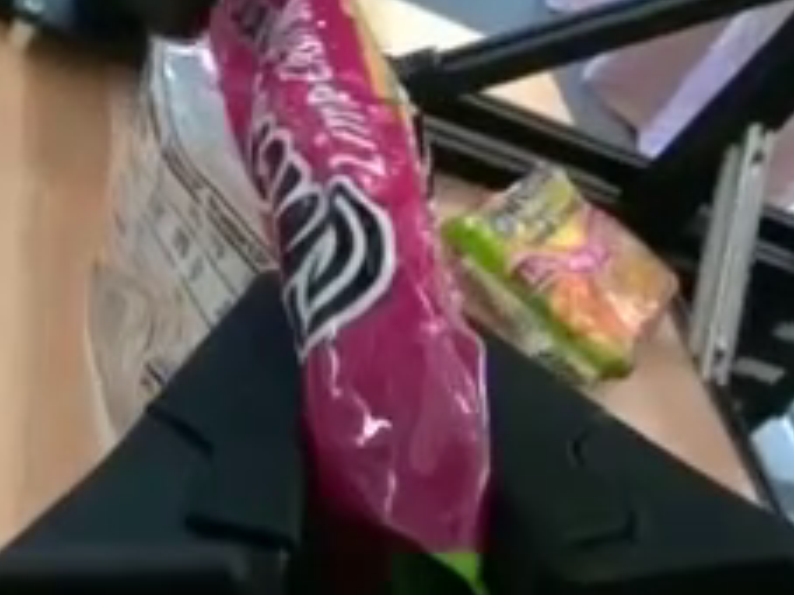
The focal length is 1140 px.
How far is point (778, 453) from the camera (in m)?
2.486
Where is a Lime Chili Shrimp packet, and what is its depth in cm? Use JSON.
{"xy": [313, 99], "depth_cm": 10.2}
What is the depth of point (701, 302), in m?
0.681
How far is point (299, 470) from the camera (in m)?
0.068
